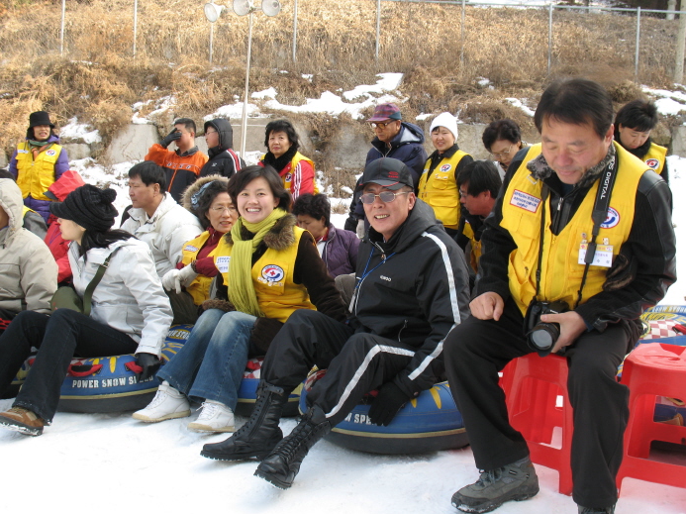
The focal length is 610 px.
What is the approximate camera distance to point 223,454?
2667mm

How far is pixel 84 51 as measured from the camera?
43.9ft

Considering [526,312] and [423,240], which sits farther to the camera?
[423,240]

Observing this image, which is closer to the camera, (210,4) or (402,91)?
(210,4)

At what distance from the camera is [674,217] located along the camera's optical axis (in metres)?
9.66

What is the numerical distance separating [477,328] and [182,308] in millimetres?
2428

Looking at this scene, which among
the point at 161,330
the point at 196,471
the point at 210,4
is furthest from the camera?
the point at 210,4

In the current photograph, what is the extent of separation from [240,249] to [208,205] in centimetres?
118

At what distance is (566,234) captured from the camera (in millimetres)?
2166

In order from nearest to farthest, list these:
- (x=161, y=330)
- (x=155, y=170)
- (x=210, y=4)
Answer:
(x=161, y=330) → (x=155, y=170) → (x=210, y=4)

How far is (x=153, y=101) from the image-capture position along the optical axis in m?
12.0

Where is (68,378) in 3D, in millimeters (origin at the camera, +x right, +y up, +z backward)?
(-1555, -690, -3446)

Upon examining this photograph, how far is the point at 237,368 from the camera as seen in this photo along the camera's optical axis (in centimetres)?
321

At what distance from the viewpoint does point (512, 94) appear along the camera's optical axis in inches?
488

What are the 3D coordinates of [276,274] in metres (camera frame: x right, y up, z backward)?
(-0.36, -0.10, -3.32)

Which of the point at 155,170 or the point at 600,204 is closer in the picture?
the point at 600,204

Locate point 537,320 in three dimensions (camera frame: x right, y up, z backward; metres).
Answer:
(0.71, -0.23, -2.21)

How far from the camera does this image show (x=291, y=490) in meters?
2.48

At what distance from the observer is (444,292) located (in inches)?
107

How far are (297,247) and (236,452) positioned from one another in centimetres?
116

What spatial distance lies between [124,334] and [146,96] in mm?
9800

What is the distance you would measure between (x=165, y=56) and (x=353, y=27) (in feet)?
14.8

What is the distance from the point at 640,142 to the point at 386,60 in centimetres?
1039
